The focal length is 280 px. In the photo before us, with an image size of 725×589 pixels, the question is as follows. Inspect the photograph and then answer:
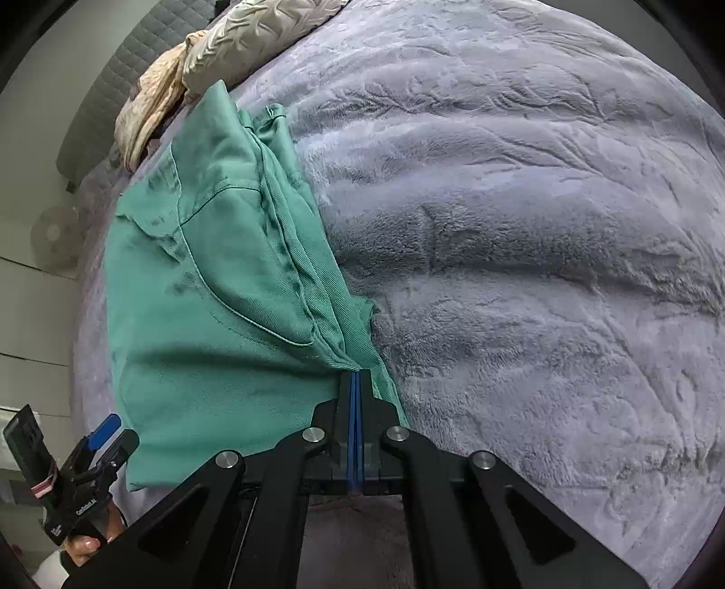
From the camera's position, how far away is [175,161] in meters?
0.184

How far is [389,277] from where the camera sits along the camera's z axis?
0.124 m

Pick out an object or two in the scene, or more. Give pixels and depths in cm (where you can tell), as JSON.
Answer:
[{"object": "garment", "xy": [217, 295], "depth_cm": 14.6}, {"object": "grey quilted headboard", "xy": [113, 81]}]

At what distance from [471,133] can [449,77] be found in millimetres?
56

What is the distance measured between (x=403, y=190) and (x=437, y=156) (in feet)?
0.082

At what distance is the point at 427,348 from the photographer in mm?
113

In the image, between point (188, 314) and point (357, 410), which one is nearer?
point (357, 410)

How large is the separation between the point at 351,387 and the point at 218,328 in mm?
84

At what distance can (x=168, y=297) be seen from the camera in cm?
16.2

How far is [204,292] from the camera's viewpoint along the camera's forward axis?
151mm

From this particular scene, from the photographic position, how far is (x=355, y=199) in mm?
139

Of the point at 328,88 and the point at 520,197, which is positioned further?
the point at 328,88

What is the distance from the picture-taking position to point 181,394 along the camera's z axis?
0.483ft

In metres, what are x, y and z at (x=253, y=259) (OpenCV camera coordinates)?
(-0.053, -0.026, 0.139)

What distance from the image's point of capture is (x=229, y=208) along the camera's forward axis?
14.5 centimetres

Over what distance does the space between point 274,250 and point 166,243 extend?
0.105 m

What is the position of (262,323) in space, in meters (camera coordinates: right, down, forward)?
(-0.045, 0.007, 0.130)

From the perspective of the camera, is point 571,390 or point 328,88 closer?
point 571,390
